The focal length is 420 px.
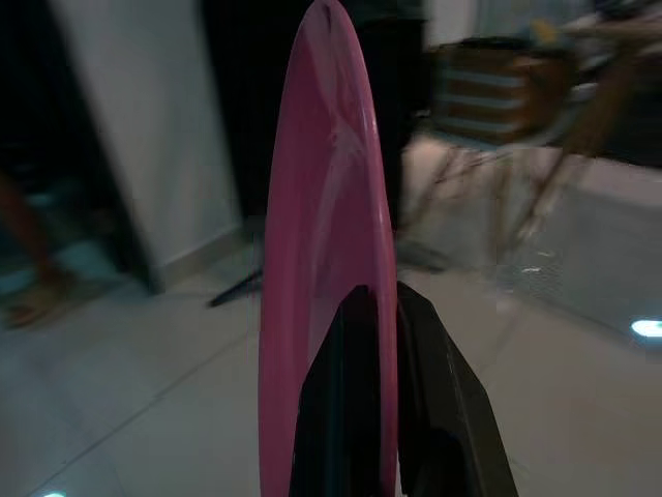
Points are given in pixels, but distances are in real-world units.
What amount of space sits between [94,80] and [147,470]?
0.84 m

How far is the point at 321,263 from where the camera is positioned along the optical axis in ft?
0.54

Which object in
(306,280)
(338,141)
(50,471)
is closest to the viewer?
(338,141)

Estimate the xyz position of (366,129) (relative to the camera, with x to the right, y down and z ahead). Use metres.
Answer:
(0.007, -0.022, 0.080)

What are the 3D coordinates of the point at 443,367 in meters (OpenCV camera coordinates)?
(0.019, 0.021, 0.070)

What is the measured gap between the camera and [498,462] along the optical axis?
0.199ft

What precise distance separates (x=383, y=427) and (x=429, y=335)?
1.9 centimetres

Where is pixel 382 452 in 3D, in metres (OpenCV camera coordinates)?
(0.008, 0.031, 0.062)

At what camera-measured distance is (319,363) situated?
0.245 feet

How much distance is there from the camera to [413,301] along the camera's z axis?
8.3cm

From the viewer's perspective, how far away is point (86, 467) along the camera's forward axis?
87.0 centimetres

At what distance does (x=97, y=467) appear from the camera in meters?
0.87

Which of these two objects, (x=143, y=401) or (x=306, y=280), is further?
(x=143, y=401)

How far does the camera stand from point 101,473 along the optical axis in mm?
862

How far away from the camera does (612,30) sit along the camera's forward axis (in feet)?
3.30

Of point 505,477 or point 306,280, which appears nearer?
point 505,477

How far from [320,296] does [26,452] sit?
1061mm

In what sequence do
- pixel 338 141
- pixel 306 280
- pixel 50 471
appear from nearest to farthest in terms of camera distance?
pixel 338 141 < pixel 306 280 < pixel 50 471

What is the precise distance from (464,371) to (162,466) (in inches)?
38.48

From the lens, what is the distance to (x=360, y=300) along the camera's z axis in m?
0.09

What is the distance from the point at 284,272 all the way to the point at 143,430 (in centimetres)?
90.0

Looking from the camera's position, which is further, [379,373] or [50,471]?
[50,471]
